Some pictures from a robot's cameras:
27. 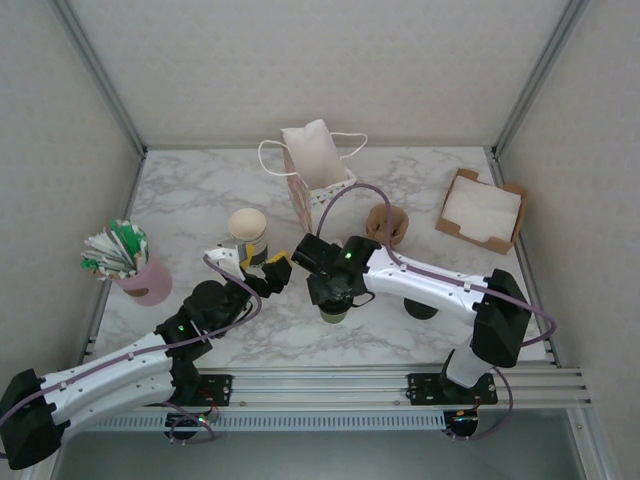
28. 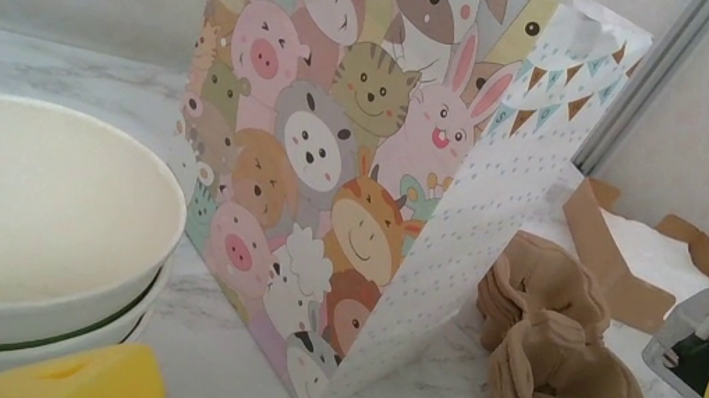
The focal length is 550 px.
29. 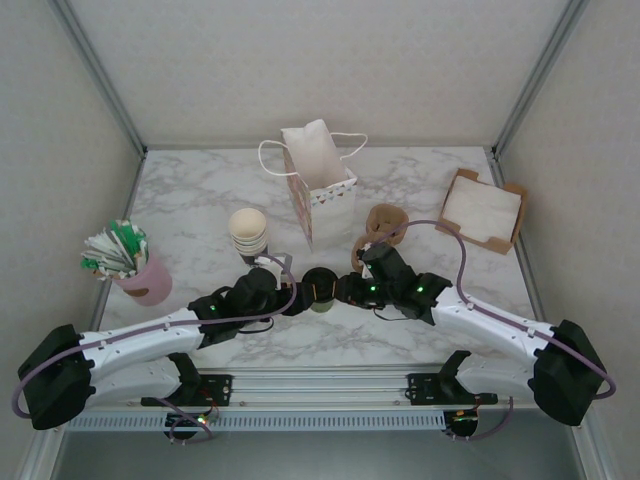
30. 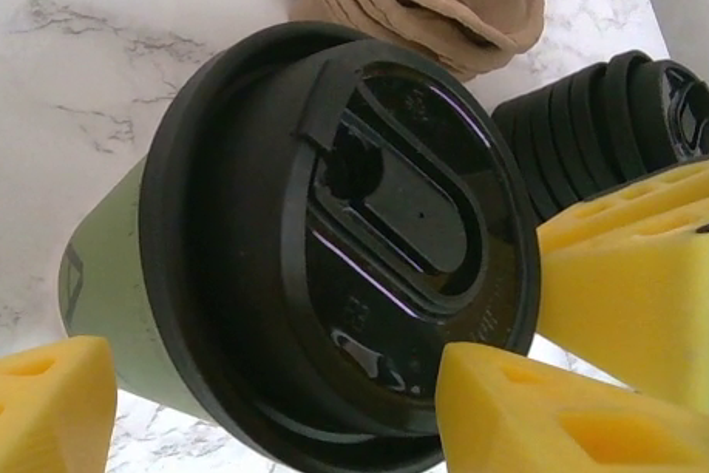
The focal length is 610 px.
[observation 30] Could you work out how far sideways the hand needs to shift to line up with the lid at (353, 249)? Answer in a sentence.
The arm's lateral step to align the jaws with the lid at (353, 249) is 11mm right.

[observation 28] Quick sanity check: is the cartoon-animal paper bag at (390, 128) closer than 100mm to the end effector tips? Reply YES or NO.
NO.

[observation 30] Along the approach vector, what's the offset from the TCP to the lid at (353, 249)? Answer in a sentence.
The approach-axis offset between the TCP and the lid at (353, 249) is 10mm.

